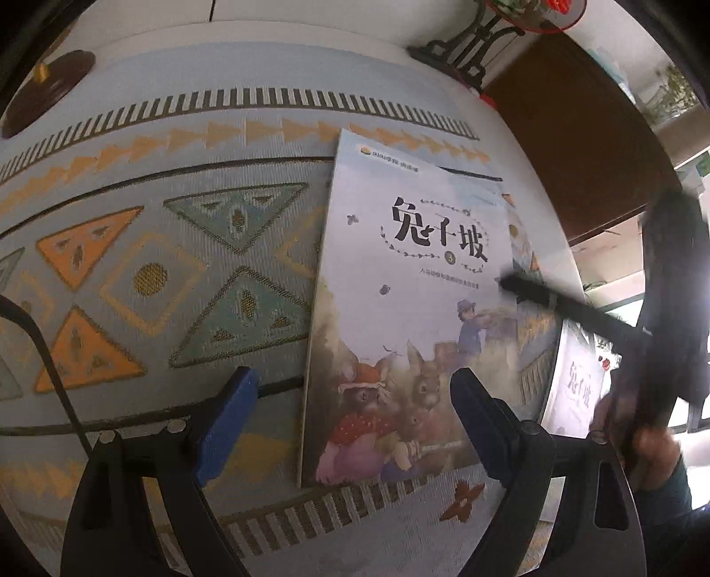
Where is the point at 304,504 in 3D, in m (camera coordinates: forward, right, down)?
(0.107, -0.024, 0.106)

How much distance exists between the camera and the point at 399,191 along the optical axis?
18.3 centimetres

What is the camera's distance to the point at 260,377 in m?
0.12

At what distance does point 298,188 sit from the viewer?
152mm

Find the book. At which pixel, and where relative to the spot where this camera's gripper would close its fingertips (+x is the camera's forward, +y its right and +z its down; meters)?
(400, 320), offset (0.025, 0.028, -0.021)

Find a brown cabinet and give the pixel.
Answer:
[573, 147]

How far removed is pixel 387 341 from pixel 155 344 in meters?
0.12

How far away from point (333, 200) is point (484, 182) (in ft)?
0.59

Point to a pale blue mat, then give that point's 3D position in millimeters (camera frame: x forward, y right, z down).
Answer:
[147, 249], at (109, -104, -24)

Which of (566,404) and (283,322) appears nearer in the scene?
(283,322)

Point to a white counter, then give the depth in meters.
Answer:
[523, 183], 0.291 meters

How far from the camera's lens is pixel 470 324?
0.18 meters

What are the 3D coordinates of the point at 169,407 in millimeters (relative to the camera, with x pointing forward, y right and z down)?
(96, -83, 51)

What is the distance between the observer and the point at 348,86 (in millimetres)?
203

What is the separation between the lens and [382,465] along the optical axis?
0.420ft

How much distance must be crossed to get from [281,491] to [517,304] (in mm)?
222

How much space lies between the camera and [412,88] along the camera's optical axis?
249 mm

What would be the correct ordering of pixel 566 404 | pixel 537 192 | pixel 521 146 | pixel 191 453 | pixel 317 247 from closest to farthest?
pixel 191 453
pixel 317 247
pixel 566 404
pixel 537 192
pixel 521 146

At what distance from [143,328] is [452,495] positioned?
0.682 feet

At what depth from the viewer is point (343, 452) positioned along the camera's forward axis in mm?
123

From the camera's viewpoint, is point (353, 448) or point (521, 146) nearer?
point (353, 448)
